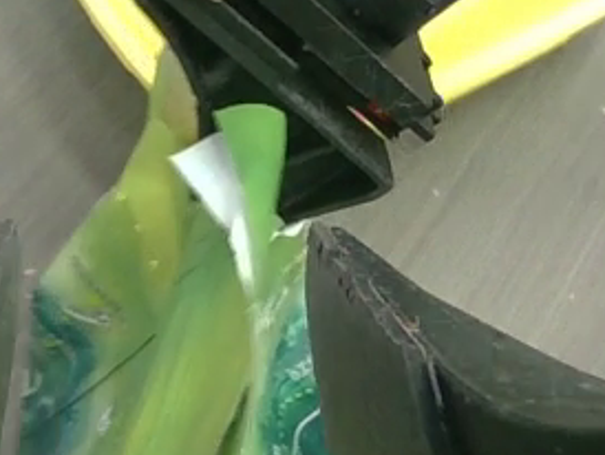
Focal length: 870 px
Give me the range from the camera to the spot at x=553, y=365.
Approx. 3.6 inches.
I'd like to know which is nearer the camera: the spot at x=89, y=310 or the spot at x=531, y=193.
The spot at x=89, y=310.
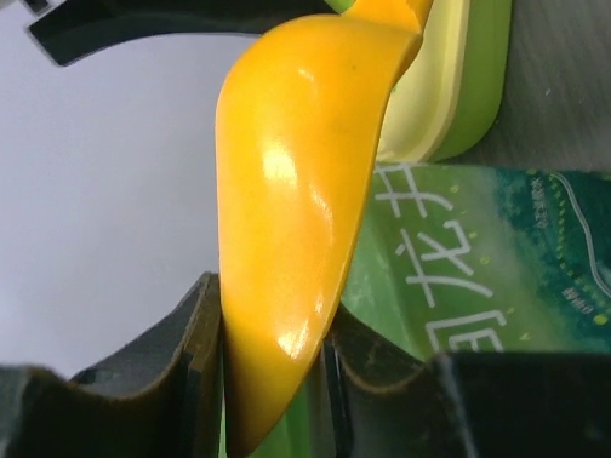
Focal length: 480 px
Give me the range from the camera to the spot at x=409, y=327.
Approx. 8.5 inches.
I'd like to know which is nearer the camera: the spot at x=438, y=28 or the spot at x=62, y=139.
The spot at x=438, y=28.
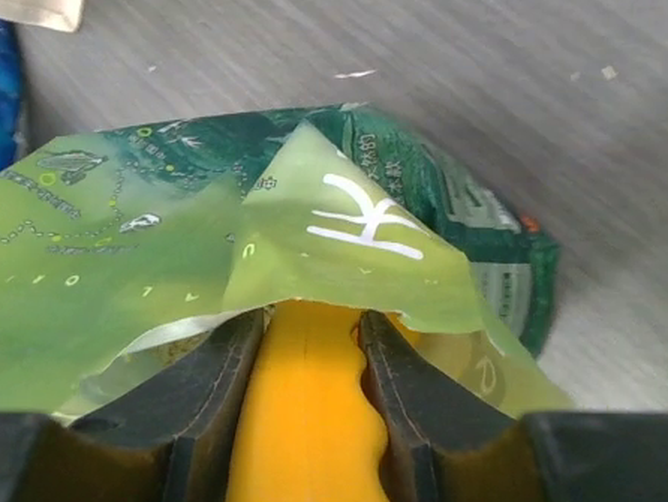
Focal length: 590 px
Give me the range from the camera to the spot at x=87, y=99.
Approx. 17.2 inches.
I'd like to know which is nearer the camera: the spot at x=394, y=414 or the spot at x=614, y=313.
The spot at x=394, y=414.
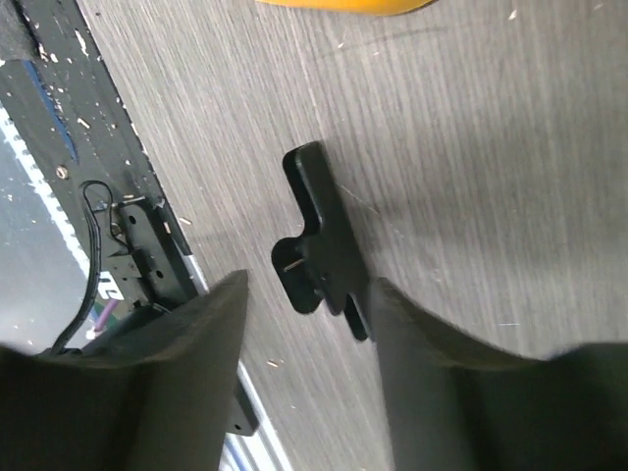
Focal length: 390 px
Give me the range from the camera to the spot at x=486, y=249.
Approx. 6.5 inches.
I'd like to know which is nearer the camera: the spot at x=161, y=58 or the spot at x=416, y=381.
The spot at x=416, y=381.
